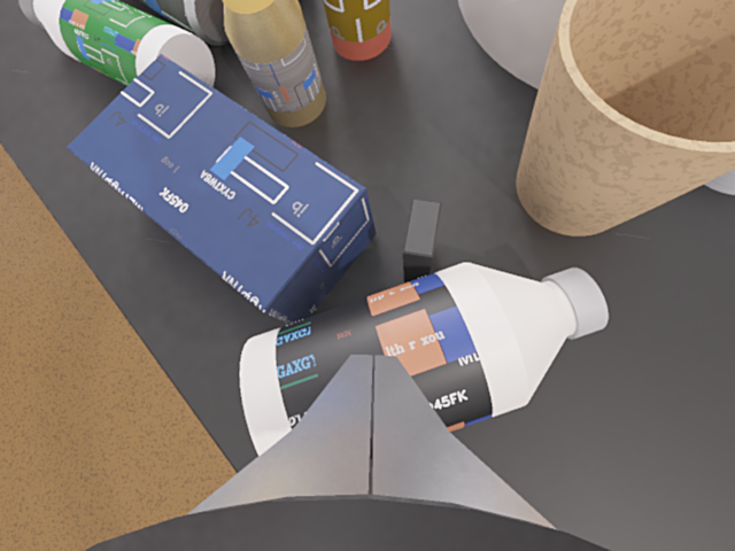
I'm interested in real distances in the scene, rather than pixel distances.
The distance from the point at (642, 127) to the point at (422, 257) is 0.088 metres.
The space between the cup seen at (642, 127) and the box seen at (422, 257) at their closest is 0.050 metres.
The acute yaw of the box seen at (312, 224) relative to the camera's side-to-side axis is 38°.
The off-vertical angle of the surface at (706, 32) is 6°.
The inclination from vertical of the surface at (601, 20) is 6°.
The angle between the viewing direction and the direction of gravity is 17°.
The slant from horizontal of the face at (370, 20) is 90°.
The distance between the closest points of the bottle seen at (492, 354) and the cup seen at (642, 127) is 0.028 metres.
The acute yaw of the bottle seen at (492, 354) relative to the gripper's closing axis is 20°.
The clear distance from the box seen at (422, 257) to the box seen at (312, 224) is 0.022 metres.
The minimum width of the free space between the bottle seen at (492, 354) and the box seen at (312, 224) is 0.004 metres.
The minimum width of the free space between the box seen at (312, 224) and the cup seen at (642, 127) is 0.080 metres.
